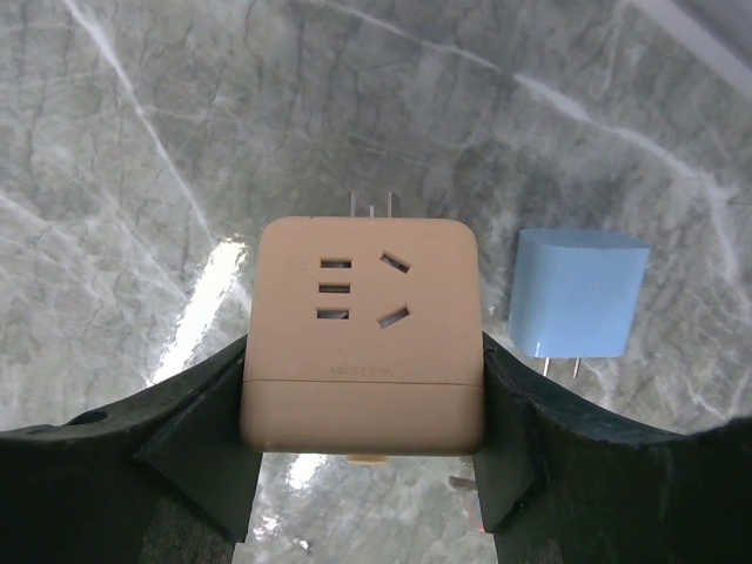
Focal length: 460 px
Input: Does the plug measure wider than 10 cm across? Answer in JSON.
Output: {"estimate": false}
